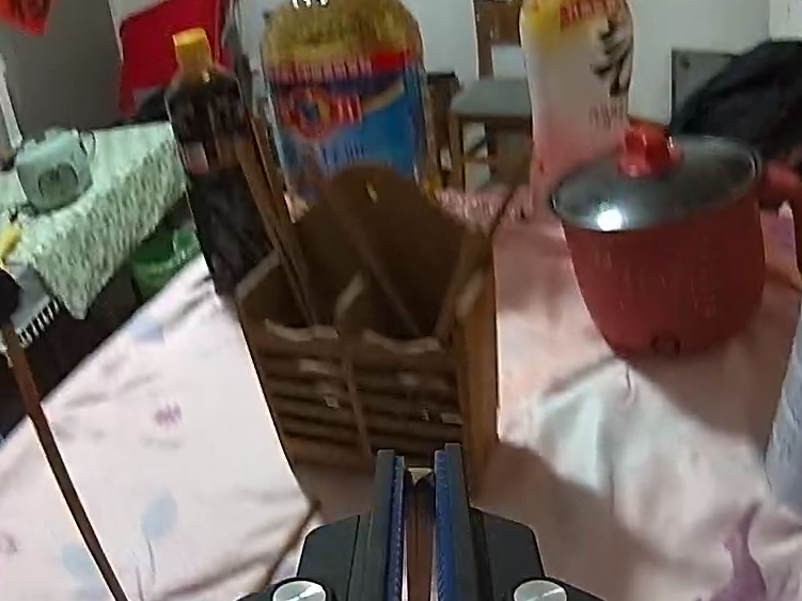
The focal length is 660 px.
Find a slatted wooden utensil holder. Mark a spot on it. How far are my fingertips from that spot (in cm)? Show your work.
Where the fingertips would meet: pixel (428, 482), depth ~ 12.9 cm
Slatted wooden utensil holder: pixel (351, 386), depth ~ 38.7 cm
Forward = object depth - fingertip depth = 38.7 - 12.9 = 25.8 cm
Right of the fingertips ~ -4.3 cm
Down from the fingertips ~ 1.4 cm
Straight-line distance = sqrt(forward**2 + right**2 + down**2) = sqrt(25.8**2 + (-4.3)**2 + 1.4**2) = 26.2 cm
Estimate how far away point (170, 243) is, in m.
2.025
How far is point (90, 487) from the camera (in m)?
0.439
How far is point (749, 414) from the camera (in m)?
0.425
